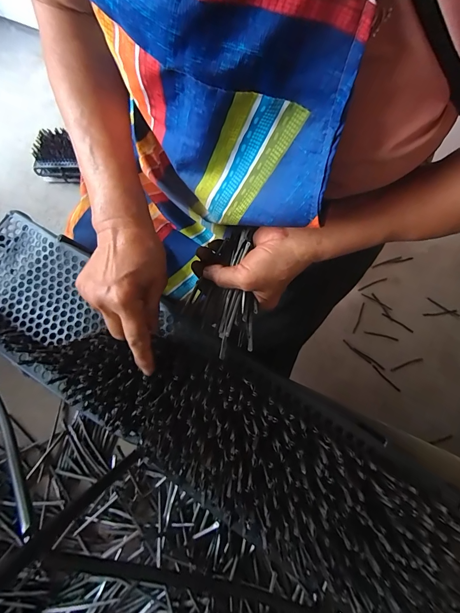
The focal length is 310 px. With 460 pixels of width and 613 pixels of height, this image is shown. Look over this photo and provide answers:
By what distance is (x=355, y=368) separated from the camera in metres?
0.942

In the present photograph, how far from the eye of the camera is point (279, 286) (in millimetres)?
308

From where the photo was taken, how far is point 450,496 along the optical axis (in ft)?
1.092

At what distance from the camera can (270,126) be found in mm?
207

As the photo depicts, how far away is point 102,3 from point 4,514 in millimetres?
533

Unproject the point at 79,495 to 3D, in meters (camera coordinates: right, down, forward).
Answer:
(-0.189, 0.234, 0.428)

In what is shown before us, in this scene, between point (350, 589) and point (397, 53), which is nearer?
point (397, 53)

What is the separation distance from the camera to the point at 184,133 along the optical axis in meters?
0.233

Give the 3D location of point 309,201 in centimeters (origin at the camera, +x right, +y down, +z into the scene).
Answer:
(6.1, -8.1, 22.9)

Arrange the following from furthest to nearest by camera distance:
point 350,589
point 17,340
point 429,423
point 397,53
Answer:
point 429,423, point 17,340, point 350,589, point 397,53

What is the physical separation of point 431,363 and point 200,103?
991 millimetres

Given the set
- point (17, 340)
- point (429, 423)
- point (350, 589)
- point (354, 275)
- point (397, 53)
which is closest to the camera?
point (397, 53)

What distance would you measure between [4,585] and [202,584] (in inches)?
8.82

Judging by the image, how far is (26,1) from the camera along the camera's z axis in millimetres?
1240

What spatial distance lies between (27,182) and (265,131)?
4.061 ft

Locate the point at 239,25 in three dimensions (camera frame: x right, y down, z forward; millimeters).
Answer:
(5, -142, 142)

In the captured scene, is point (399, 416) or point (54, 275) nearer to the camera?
point (54, 275)

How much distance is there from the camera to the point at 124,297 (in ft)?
0.895

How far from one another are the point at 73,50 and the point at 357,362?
94.5cm

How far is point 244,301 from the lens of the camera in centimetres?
31.6

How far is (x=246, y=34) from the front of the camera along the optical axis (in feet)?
0.475

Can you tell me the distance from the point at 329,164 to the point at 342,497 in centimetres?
28.5

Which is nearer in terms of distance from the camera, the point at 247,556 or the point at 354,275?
the point at 247,556
